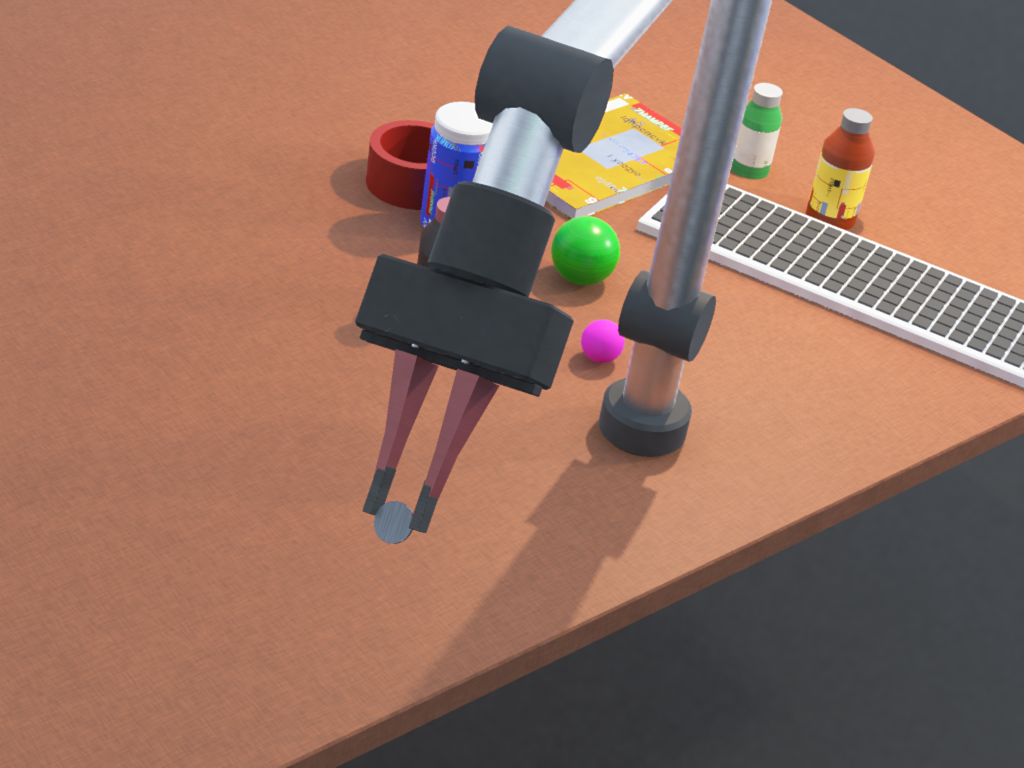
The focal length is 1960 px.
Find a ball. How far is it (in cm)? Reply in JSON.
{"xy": [602, 341], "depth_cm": 177.8}
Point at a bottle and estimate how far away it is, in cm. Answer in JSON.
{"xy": [758, 133], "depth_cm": 208.1}
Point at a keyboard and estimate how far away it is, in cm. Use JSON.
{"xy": [867, 282], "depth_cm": 194.7}
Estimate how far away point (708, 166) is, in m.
1.551
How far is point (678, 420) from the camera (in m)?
1.691
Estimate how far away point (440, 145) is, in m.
1.876
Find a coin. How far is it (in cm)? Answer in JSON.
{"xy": [393, 522], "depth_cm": 116.3}
